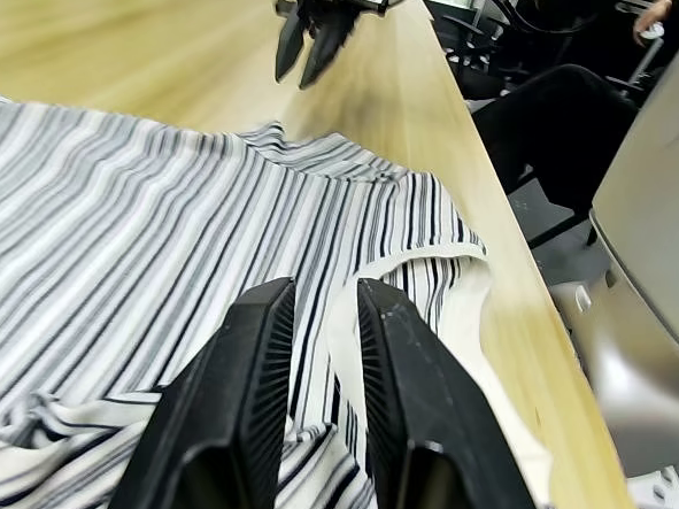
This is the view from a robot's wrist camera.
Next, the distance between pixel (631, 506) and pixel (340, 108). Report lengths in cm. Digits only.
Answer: 42.0
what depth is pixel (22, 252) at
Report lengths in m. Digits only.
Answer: 0.188
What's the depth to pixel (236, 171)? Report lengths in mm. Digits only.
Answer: 280
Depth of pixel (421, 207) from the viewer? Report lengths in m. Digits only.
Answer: 0.285
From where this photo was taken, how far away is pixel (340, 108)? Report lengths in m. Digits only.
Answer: 0.427
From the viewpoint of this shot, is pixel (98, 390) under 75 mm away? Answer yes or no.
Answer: No.
